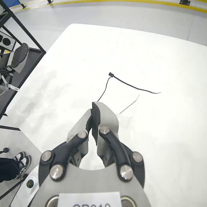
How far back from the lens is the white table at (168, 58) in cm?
Approx. 32.2 cm.
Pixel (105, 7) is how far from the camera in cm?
Approx. 149.5 cm.
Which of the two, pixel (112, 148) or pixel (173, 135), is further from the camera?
Pixel (173, 135).
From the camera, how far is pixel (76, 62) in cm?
Approx. 39.9 cm.
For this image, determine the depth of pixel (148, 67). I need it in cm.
Approx. 32.7 cm.
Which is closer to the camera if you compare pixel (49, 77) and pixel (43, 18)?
Pixel (49, 77).
